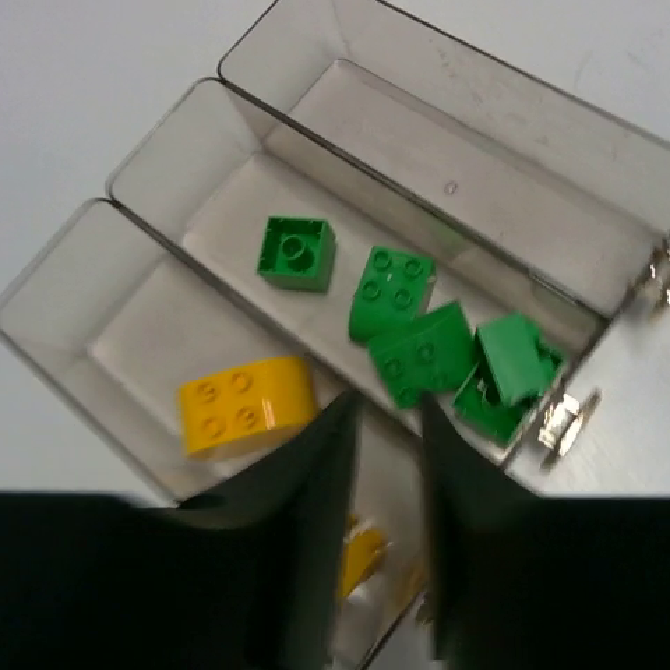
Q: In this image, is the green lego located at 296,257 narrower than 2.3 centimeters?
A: No
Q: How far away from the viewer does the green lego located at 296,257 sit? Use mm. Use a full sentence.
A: Looking through the camera, the green lego located at 296,257 is about 271 millimeters away.
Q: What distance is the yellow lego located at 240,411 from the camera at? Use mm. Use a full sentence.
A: In camera coordinates, the yellow lego located at 240,411 has a depth of 236 millimeters.
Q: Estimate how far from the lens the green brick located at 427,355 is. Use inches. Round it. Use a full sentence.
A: The green brick located at 427,355 lies at roughly 10 inches from the camera.
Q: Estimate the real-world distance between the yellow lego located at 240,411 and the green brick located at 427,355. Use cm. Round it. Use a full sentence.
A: A string stretched from the yellow lego located at 240,411 to the green brick located at 427,355 would measure 8 centimeters.
